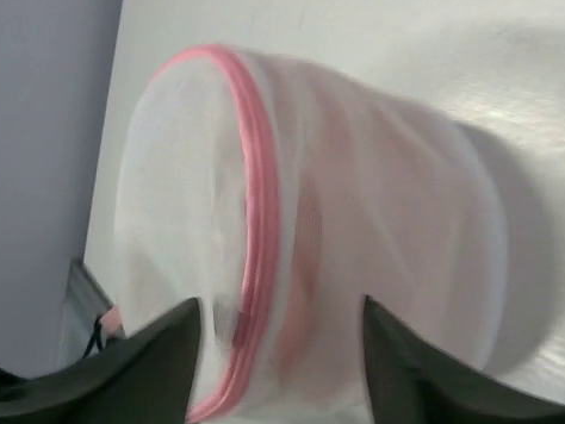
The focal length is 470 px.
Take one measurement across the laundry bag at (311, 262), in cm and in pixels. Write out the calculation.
Physical size ≈ 13.5 cm
Endpoints: (303, 61), (317, 413)
Size in pixels = √((317 − 303)² + (413 − 61)²) = 352 px
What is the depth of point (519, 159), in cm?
23.2
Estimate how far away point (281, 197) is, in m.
0.14
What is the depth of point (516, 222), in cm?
23.3
